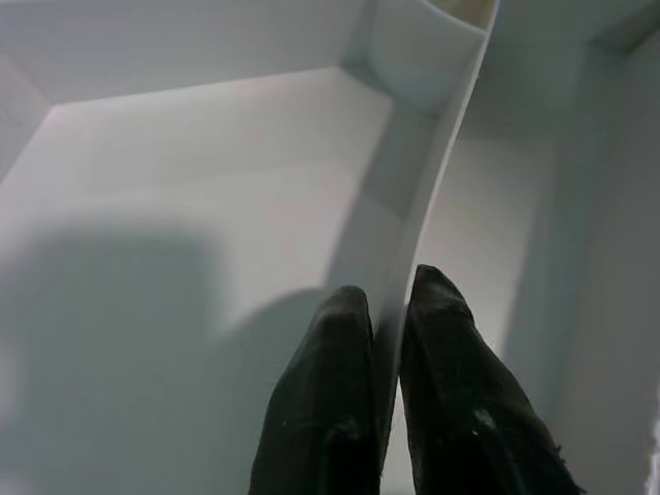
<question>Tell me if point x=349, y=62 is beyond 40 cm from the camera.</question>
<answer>no</answer>
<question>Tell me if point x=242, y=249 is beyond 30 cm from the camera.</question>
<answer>no</answer>
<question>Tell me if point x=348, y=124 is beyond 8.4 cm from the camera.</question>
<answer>yes</answer>
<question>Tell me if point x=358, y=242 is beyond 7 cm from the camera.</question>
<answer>yes</answer>
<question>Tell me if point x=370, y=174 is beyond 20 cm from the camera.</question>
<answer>no</answer>
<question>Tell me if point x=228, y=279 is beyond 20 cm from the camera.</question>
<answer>no</answer>
